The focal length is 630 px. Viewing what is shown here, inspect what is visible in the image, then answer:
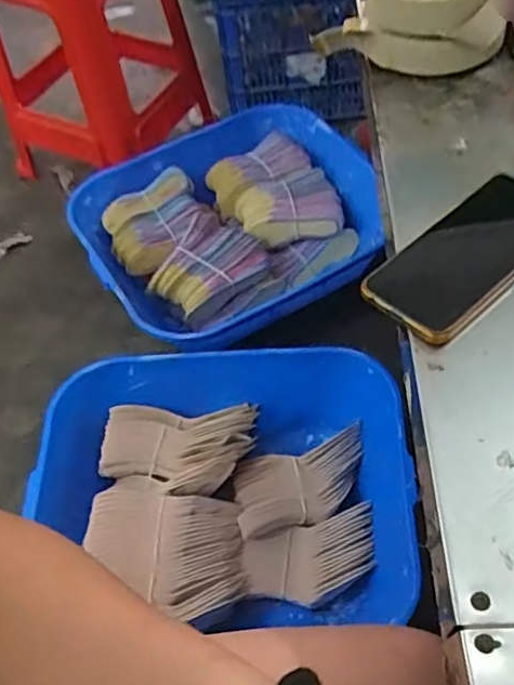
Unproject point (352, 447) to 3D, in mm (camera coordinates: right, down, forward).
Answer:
(173, 196, 1117)

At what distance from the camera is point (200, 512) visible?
100.2 cm

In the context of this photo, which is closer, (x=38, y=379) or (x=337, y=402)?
(x=337, y=402)

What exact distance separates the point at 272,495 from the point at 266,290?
1.560 ft

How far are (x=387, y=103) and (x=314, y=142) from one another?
92.7 cm

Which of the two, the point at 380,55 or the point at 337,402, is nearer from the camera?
the point at 380,55

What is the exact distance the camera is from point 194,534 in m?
0.977

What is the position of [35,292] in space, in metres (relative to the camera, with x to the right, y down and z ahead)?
(-0.510, -0.095, 1.568)

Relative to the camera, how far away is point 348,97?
1.761 m

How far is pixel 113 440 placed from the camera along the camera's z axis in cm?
109.4

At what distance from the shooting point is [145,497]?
100.8 centimetres

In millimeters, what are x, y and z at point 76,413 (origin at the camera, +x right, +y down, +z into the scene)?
(-314, 137, 1133)

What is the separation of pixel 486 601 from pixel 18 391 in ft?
4.077

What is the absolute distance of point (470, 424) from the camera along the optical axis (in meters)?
0.385

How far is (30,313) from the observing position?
4.964ft

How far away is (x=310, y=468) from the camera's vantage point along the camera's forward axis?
3.535ft

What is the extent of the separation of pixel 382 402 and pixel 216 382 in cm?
29.9

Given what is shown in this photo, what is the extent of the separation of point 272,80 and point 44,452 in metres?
1.102

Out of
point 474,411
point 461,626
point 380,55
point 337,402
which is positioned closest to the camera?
point 461,626

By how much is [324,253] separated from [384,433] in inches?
19.11

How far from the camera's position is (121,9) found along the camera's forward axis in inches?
91.11

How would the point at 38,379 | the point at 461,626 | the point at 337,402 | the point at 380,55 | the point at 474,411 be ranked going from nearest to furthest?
1. the point at 461,626
2. the point at 474,411
3. the point at 380,55
4. the point at 337,402
5. the point at 38,379
